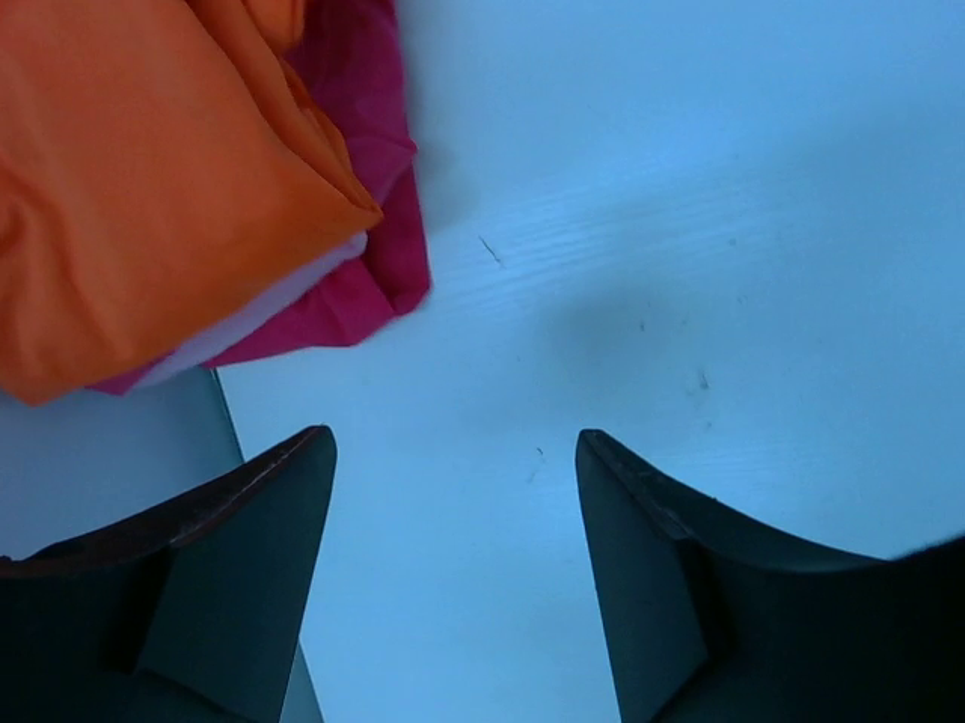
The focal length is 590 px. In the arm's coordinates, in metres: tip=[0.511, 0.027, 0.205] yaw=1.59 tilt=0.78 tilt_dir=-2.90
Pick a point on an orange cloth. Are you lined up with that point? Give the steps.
Orange cloth: at (175, 173)
Spot straight below the gripper: (537, 359)
Offset right in the picture ≈ -0.115 m
Offset up in the picture ≈ 0.078 m
Picture right, in the arm's axes = (cos(yaw), sin(yaw)) = (cos(1.59), sin(1.59)) = (-0.019, 1.000)
Picture up, in the arm's axes = (-sin(yaw), cos(yaw)) = (-1.000, -0.019)
Move = offset right · picture right + offset up · picture up = -0.115 · (-0.019, 1.000) + 0.078 · (-1.000, -0.019) = (-0.076, -0.116) m
Target = tip + move = (0.511, 0.027) + (-0.076, -0.116) = (0.435, -0.089) m
Length of the move = √((-0.076)² + (-0.116)²) = 0.139 m
Lined up (within 0.02 m)? 0.139 ≥ 0.02, so no
